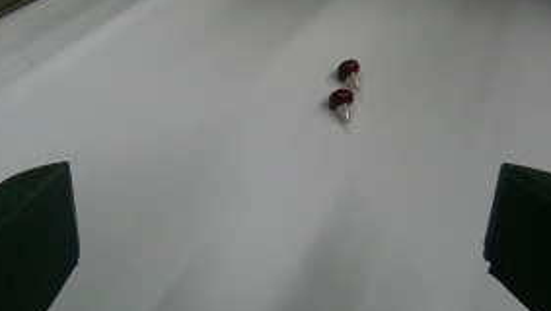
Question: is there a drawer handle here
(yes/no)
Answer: No.

Question: I'd like to know the distance between the spot at 84,286 and the spot at 234,210. Give it in centimetres. Leave out the unit.
Answer: 5.6

Question: Point to any studs, then give the depth in centimetres.
Answer: 343,98, 19.4 cm

